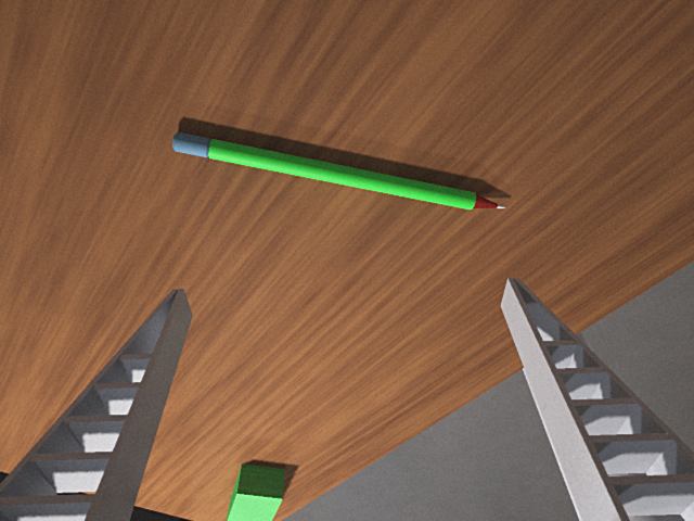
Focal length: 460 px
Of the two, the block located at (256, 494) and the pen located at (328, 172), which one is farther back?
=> I think the block.
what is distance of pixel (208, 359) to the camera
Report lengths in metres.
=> Pixel (208, 359) sits about 0.265 metres away.
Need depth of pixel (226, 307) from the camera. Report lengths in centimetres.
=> That's 23.9 centimetres.
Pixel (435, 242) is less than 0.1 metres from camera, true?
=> No.
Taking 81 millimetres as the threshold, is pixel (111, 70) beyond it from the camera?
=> Yes.
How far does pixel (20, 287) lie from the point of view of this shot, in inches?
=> It's roughly 8.9 inches from the lens.
